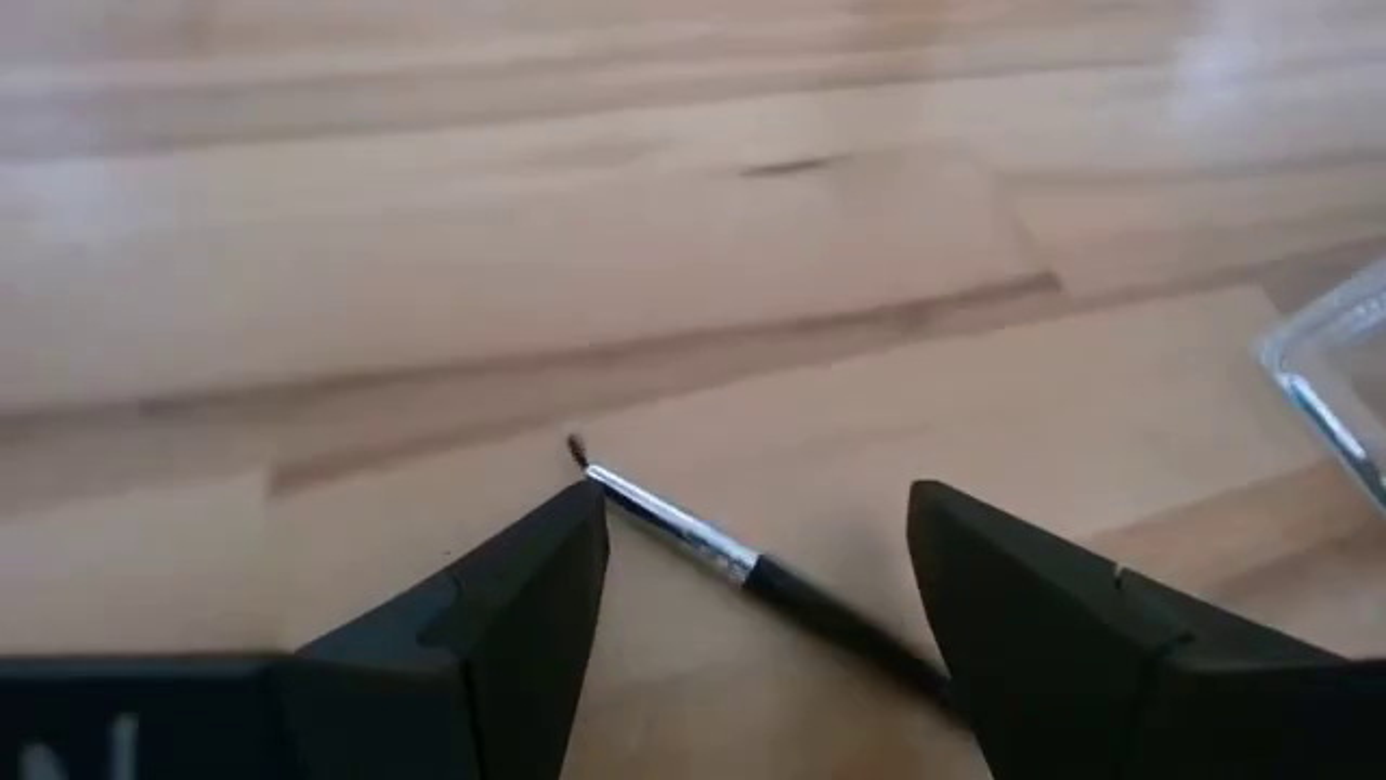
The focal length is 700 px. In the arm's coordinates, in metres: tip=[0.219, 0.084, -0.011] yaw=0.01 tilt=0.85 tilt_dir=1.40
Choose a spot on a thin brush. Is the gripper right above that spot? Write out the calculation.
Thin brush: pixel (726, 555)
Spot straight below the gripper: (761, 521)
Error right in the picture ≈ -0.006 m
Error up in the picture ≈ -0.006 m
Picture right, in the arm's axes = (cos(yaw), sin(yaw)) = (cos(0.01), sin(0.01)) = (1.000, 0.010)
Picture up, in the arm's axes = (-sin(yaw), cos(yaw)) = (-0.010, 1.000)
Move = error right × picture right + error up × picture up = -0.006 × (1.000, 0.010) + (-0.006) × (-0.010, 1.000) = (-0.006, -0.006) m
New position = tip + move = (0.219, 0.084) + (-0.006, -0.006) = (0.213, 0.078) m
Length of the move = √((-0.006)² + (-0.006)²) = 0.008 m
Lined up (within 0.02 m)? 0.008 < 0.02, so yes
